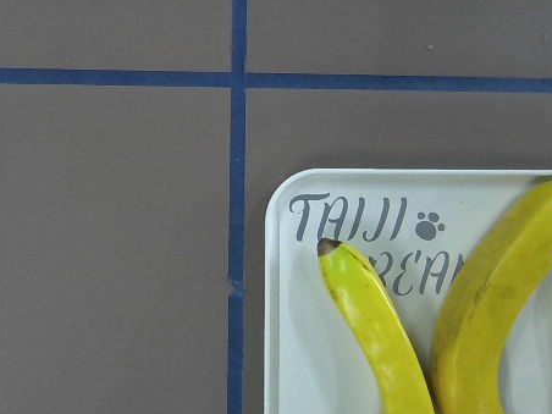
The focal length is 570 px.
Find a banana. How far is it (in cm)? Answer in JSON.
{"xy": [352, 280], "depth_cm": 34.9}
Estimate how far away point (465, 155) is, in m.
0.38
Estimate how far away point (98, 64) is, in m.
0.37
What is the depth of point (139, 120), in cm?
36.9
